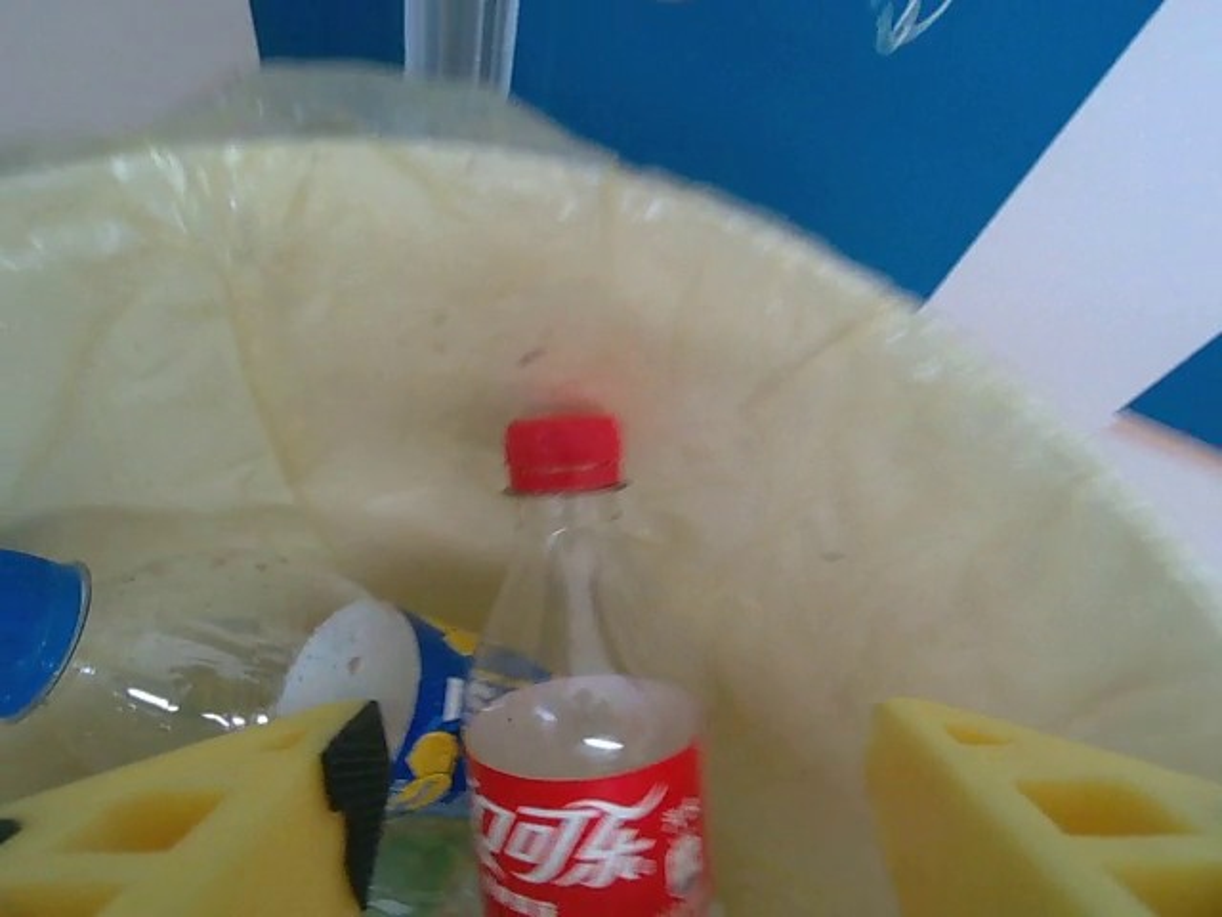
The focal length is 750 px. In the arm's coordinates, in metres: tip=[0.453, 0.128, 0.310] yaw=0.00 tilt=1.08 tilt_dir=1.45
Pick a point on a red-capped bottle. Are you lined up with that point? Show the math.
Red-capped bottle: at (583, 746)
Where the gripper would land if lowered straight down: (529, 847)
Offset right in the picture ≈ 0.009 m
Offset up in the picture ≈ 0.020 m
Picture right, in the arm's axes = (cos(yaw), sin(yaw)) = (cos(0.00), sin(0.00)) = (1.000, 0.000)
Picture up, in the arm's axes = (-sin(yaw), cos(yaw)) = (0.000, 1.000)
Move = offset right * picture right + offset up * picture up = 0.009 * (1.000, 0.000) + 0.020 * (0.000, 1.000) = (0.009, 0.020) m
New position = tip + move = (0.453, 0.128) + (0.009, 0.020) = (0.462, 0.148) m
Length of the move = sqrt(0.009^2 + 0.020^2) = 0.022 m
Lined up (within 0.02 m)? 0.022 >= 0.02, so no
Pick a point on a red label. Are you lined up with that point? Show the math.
Red label: at (613, 845)
Where the gripper would land if lowered straight down: (529, 847)
Offset right in the picture ≈ 0.018 m
Offset up in the picture ≈ 0.000 m
Picture right, in the arm's axes = (cos(yaw), sin(yaw)) = (cos(0.00), sin(0.00)) = (1.000, 0.000)
Picture up, in the arm's axes = (-sin(yaw), cos(yaw)) = (0.000, 1.000)
Move = offset right * picture right + offset up * picture up = 0.018 * (1.000, 0.000) + 0.000 * (0.000, 1.000) = (0.018, 0.000) m
New position = tip + move = (0.453, 0.128) + (0.018, 0.000) = (0.471, 0.128) m
Length of the move = sqrt(0.018^2 + 0.000^2) = 0.018 m
Lined up (within 0.02 m)? 0.018 < 0.02, so yes
